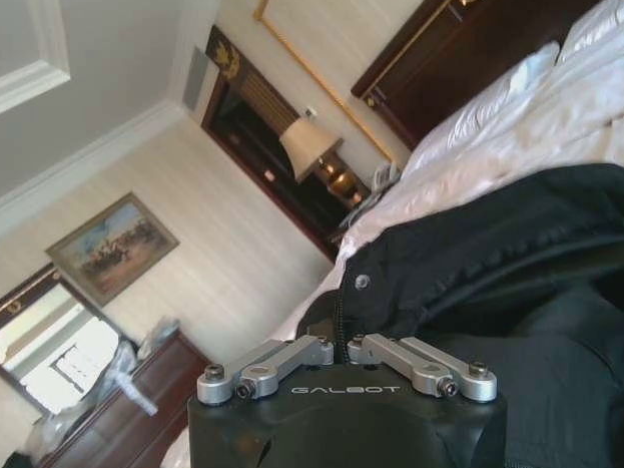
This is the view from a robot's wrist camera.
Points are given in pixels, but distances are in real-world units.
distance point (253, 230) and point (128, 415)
1.90 m
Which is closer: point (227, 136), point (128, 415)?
point (128, 415)
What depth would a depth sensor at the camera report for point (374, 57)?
2.29 m
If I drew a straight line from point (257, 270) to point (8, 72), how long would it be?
2.31 m
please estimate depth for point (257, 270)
3.76 m
